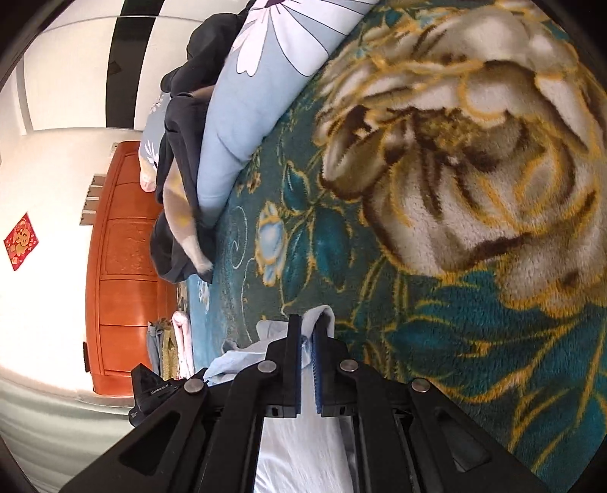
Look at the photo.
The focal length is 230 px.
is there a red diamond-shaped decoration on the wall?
Yes, there's a red diamond-shaped decoration on the wall.
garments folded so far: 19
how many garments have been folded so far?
19 garments have been folded so far.
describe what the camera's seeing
A black gripper is at a piece of white and pale blue fabric on a dark green floral blanket, with other bedding and an orange-brown wooden panel behind.
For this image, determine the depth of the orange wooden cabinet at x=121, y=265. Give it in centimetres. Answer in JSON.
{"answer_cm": 106.8}
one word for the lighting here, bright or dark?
Bright
